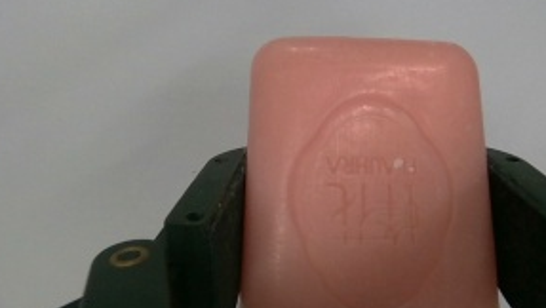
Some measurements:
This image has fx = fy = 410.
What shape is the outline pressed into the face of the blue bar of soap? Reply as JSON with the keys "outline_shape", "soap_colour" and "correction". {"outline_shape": "oval", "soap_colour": "pink", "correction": "The soap is pink, not blue."}
Kindly provide the distance between the point at (x=170, y=29) and the pink soap at (x=368, y=211). Answer in inches. Number only. 5.3
Give me the depth of the pink soap at (x=368, y=211). Answer in inches. Number only. 2.9
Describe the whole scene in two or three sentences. A pink bar of soap with rounded corners sits between two dark gripper fingers. Its face has an oval outline with lettering that appears upside down. The background is a plain, pale grey-white surface.
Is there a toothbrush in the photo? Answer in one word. No
